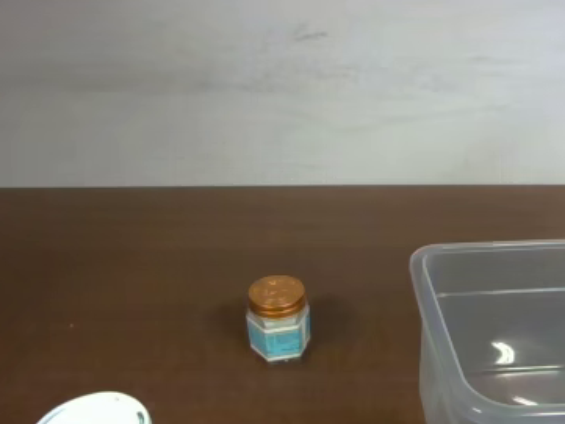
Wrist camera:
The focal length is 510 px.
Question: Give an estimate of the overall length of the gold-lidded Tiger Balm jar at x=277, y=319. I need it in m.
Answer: It measures roughly 0.059 metres.

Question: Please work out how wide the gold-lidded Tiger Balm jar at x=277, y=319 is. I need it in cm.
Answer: The gold-lidded Tiger Balm jar at x=277, y=319: about 4.1 centimetres.

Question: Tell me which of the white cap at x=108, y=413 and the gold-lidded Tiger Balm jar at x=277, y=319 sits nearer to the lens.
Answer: The white cap is nearer.

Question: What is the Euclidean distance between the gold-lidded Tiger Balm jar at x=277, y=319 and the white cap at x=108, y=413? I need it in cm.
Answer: Roughly 18.0 centimetres in a straight line.

